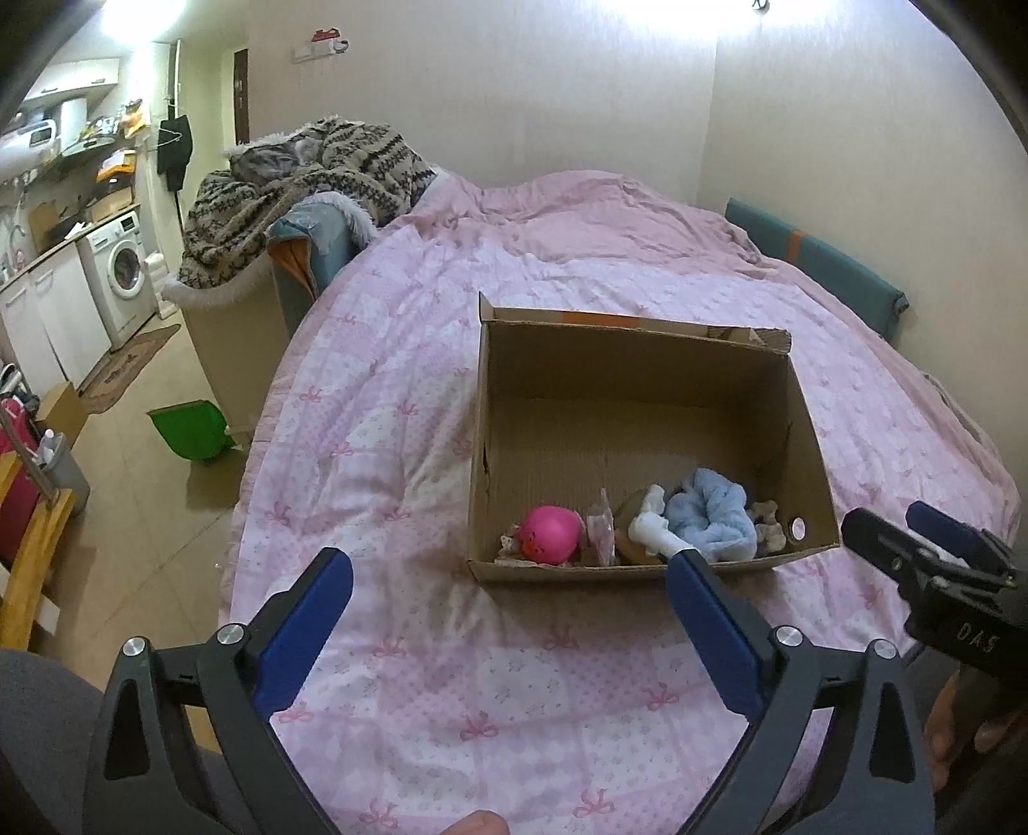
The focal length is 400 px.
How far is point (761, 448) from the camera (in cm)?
34.0
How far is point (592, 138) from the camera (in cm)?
135.4
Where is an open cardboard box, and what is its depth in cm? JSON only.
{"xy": [643, 386], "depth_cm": 35.7}
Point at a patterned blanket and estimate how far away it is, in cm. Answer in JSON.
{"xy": [309, 187], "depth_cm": 51.5}
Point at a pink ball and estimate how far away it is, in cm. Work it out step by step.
Position in the image: (550, 525)
Edges: (521, 525), (579, 544)
Span in pixels = sqrt((579 - 521)**2 + (544 - 525)**2) = 61 px
True span ~ 4.6 cm
Depth = focal length * true span / span in pixels = 400 * 4.6 / 61 = 30.2 cm
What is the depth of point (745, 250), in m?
1.114
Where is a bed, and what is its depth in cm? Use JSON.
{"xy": [579, 257], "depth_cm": 94.1}
